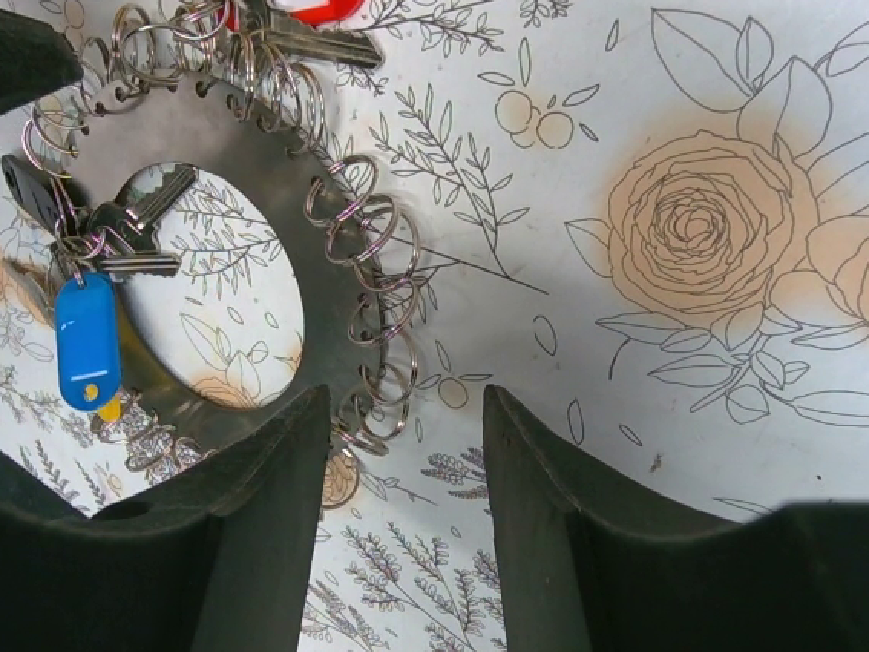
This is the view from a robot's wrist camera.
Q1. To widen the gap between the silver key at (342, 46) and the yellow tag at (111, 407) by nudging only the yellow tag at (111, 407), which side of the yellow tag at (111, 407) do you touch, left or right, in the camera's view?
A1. right

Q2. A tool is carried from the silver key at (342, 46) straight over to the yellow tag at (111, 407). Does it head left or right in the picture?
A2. left

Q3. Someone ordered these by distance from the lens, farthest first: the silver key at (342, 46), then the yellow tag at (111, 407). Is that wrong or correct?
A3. wrong

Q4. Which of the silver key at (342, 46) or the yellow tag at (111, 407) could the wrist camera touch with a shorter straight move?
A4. the silver key

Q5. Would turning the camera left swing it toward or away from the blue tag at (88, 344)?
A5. toward

